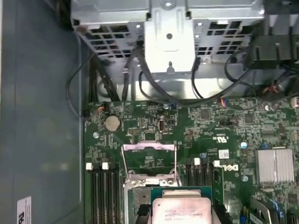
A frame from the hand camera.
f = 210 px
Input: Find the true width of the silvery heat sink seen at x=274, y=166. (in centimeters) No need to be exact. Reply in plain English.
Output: roughly 4 cm
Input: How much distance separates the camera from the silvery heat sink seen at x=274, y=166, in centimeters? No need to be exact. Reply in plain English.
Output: Approximately 27 cm.
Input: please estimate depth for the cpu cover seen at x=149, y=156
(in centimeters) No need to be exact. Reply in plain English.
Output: The cpu cover seen at x=149, y=156 sits about 28 cm away.
